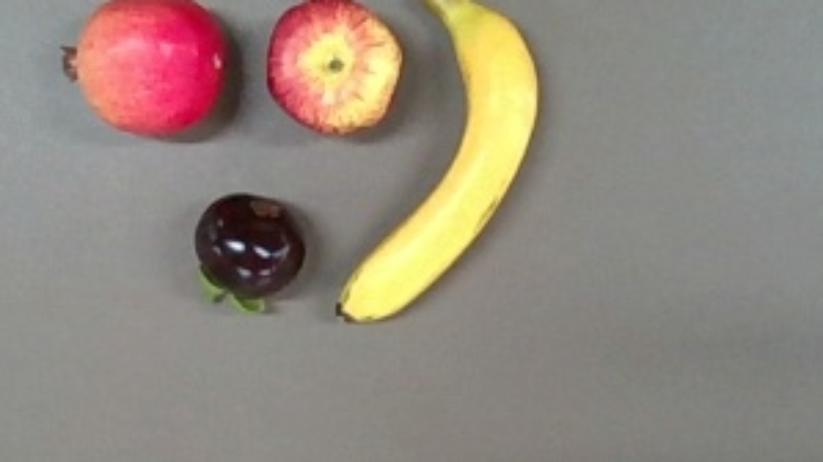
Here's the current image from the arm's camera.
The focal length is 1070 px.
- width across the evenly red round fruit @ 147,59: 3.0 inches
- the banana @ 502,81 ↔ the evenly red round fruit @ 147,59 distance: 7.3 inches
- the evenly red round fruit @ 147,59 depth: 21.4 inches
